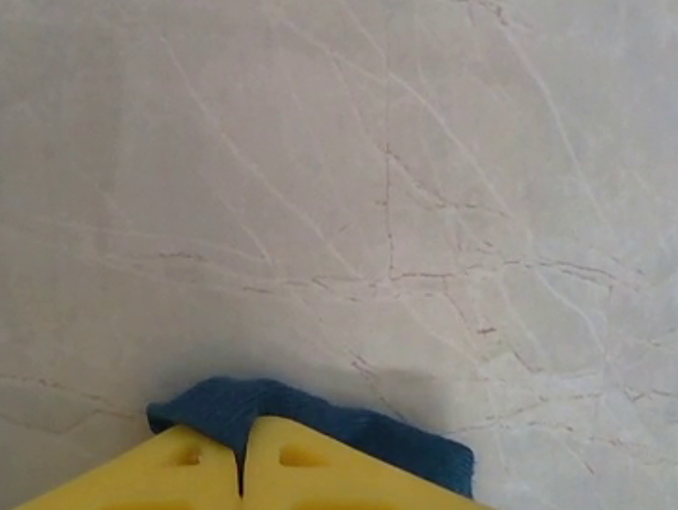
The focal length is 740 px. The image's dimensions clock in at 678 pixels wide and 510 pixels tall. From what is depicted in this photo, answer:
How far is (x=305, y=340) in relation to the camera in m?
0.10

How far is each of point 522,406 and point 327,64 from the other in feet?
0.20

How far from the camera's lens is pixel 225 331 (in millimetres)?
95

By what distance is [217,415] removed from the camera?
0.09 m

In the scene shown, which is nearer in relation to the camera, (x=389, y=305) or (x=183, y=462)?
(x=183, y=462)

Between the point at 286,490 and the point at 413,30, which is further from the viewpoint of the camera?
the point at 413,30

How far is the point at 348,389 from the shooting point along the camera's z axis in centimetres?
10.4

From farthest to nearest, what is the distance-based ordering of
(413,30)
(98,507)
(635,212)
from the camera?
(635,212), (413,30), (98,507)

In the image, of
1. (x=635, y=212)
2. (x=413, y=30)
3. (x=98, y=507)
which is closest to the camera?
(x=98, y=507)

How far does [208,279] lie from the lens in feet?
0.30

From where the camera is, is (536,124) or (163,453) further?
(536,124)

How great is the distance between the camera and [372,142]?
0.10m

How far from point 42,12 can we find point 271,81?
2.9 cm

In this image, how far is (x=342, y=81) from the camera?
95 millimetres

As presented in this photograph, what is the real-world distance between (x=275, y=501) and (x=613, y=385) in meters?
0.07

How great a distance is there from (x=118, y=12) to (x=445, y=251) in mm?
55

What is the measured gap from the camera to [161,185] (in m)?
0.09

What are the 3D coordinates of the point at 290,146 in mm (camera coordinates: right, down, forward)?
(-6, -14, 94)

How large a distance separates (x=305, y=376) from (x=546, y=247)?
41 mm

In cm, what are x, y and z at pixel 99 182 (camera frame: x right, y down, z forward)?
(-2.8, -0.9, 8.4)

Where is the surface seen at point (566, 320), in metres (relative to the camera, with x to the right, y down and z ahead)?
(0.034, 0.010, 0.118)

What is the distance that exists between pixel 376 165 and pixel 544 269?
3.3 centimetres

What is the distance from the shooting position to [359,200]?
0.326 feet
